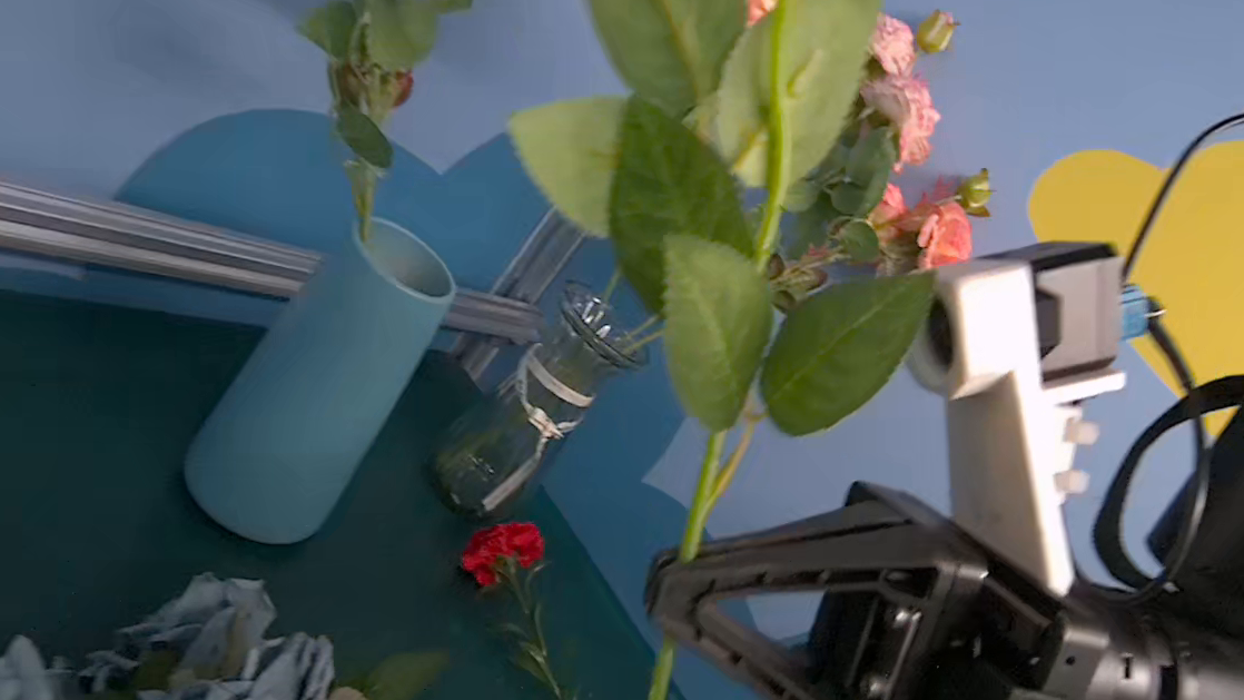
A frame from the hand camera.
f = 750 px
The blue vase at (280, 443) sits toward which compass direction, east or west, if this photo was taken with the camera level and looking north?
west
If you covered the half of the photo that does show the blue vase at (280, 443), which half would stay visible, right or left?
right
